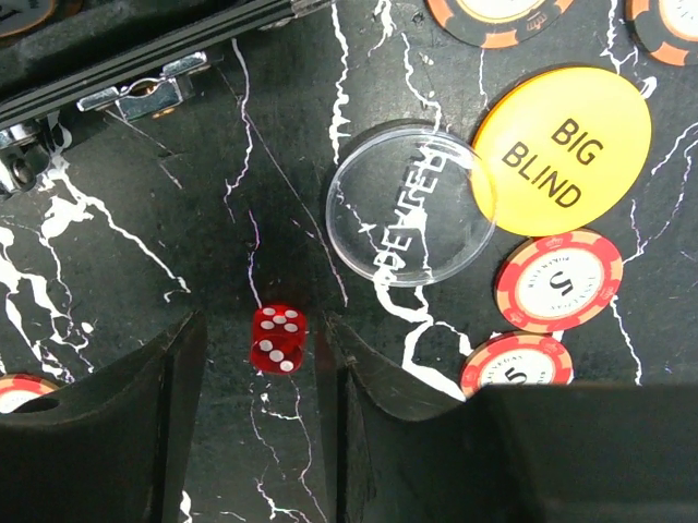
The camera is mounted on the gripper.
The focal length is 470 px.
Tell me the distance from the camera to the yellow disc. Use a full sentence.
The photo places the yellow disc at a depth of 132 mm.

I'm about to grab the yellow disc. How wide is it? Use a full sentence.
Edge to edge, the yellow disc spans 47 mm.

